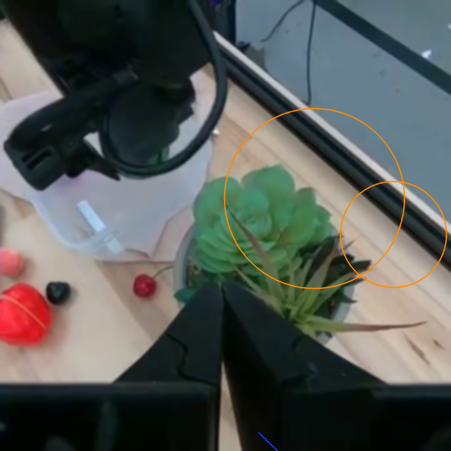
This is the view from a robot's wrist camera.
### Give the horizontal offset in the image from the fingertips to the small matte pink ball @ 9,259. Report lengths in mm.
200 millimeters to the left

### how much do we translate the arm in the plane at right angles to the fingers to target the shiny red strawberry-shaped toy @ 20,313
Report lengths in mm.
168 millimeters to the left, then 153 millimeters down

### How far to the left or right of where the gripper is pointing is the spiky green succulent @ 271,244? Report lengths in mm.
44 millimeters to the right

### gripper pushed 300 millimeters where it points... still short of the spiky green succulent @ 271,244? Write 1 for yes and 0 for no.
0

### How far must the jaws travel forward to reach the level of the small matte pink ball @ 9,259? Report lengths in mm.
298 millimeters

